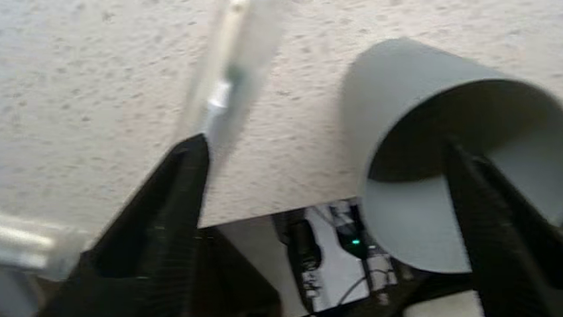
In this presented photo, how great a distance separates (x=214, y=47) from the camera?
229 mm

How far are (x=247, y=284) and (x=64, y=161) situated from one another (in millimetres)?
1176

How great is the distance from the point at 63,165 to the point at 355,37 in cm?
18.9

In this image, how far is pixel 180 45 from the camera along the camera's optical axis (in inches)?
9.29

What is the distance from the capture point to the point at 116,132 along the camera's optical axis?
0.838 feet

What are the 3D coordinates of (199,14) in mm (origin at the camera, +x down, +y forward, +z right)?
(-76, 230, -43)

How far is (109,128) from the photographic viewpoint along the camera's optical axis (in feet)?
0.836

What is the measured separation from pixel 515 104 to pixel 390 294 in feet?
0.845

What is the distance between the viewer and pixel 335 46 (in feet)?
0.773

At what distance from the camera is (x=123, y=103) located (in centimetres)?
24.9

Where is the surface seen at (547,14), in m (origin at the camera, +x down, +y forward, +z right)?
(-0.077, 0.229, 0.143)

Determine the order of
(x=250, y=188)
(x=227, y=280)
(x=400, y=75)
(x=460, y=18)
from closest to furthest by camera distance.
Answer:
(x=400, y=75), (x=460, y=18), (x=250, y=188), (x=227, y=280)

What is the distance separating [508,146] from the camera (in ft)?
0.585

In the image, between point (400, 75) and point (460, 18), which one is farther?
point (460, 18)

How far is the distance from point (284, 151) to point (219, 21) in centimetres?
8.3

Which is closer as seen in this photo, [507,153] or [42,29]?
[507,153]

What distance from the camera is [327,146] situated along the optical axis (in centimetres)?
26.1

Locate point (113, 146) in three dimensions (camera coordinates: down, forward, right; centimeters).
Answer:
(-0.7, 25.9, -10.1)

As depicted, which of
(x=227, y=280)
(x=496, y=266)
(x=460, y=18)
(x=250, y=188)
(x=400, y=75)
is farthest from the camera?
(x=227, y=280)

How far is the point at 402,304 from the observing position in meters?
0.360

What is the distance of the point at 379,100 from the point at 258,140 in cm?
11.4

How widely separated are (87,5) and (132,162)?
0.090 m

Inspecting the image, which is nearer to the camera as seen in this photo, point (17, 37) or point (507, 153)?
point (507, 153)
